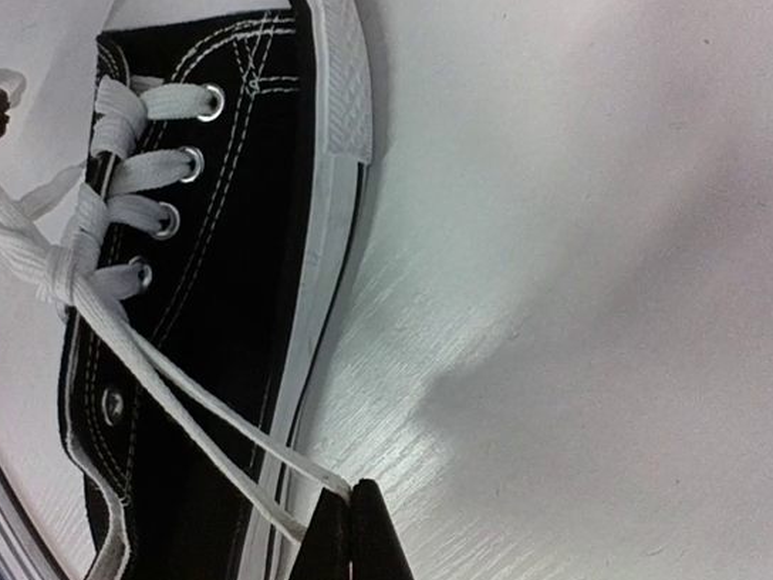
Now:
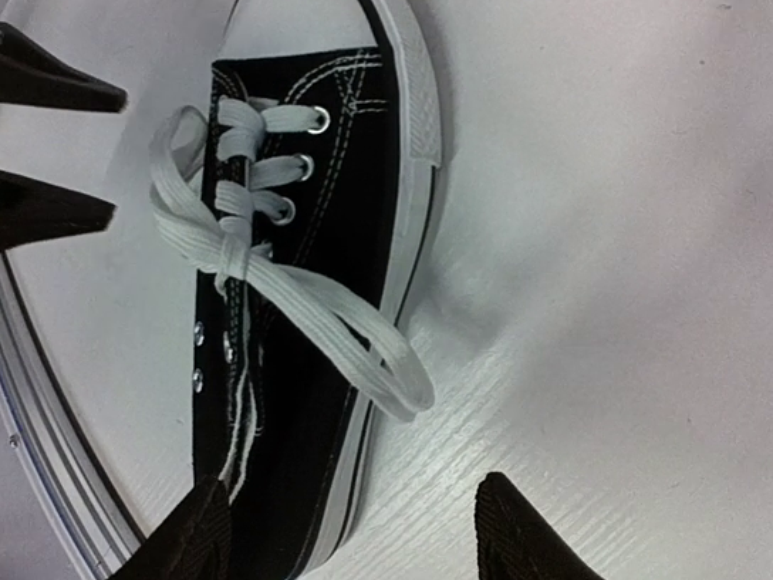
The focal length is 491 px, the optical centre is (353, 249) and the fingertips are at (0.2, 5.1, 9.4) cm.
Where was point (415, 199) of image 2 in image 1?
[335, 207]
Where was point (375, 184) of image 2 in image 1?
[279, 187]
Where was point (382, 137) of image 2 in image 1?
[292, 125]
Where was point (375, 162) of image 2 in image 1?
[280, 159]
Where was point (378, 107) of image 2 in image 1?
[287, 86]
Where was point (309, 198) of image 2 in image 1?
[197, 204]
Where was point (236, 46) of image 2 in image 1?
[124, 13]
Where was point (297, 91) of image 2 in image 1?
[186, 66]
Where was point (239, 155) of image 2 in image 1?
[104, 151]
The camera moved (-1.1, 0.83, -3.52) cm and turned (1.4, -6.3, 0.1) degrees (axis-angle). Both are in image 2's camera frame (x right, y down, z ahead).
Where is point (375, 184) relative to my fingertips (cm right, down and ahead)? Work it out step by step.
Match in image 1: (279, 187)
Lens distortion: small
Without the rotation = (279, 187) rotated by (-1.4, 6.3, -0.1) degrees = (334, 200)
Shift in x = 334 - 375 = -41 px
Pixels from centre = 334 - 353 = -19 px
Depth = (focal length * move right - pixels from centre * move ahead) / shift = (491 * (-1.1) - (-19) * (-3.52)) / (-41) = (-540.1 - 66.88) / (-41) = -606.98 / (-41) = 14.8 cm
Right of the camera = (x - centre x) * depth / focal length = (375 - 353) * 14.8 / 491 = 0.7 cm
Down from the camera = (y - centre y) * depth / focal length = (184 - 249) * 14.8 / 491 = -2.0 cm
Offset = (right, down, depth) - fingertips = (0.7, -2.0, 14.8) - (0.2, 5.1, 9.4) = (0.5, -7.1, 5.4) cm
Is that point where the fingertips would close? no
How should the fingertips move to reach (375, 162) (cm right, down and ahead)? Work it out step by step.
Match in image 1: (280, 159)
Lens distortion: small
Without the rotation = (280, 159) rotated by (-1.4, 6.3, -0.1) degrees = (335, 172)
Shift in x = 335 - 375 = -40 px
Pixels from centre = 335 - 353 = -18 px
Depth = (focal length * move right - pixels from centre * move ahead) / shift = (491 * (-1.1) - (-18) * (-3.52)) / (-40) = (-540.1 - 63.36) / (-40) = -603.46 / (-40) = 15.1 cm
Right of the camera = (x - centre x) * depth / focal length = (375 - 353) * 15.1 / 491 = 0.7 cm
Down from the camera = (y - centre y) * depth / focal length = (162 - 249) * 15.1 / 491 = -2.7 cm
Offset = (right, down, depth) - fingertips = (0.7, -2.7, 15.1) - (0.2, 5.1, 9.4) = (0.5, -7.8, 5.7) cm
Is that point where the fingertips would close? no
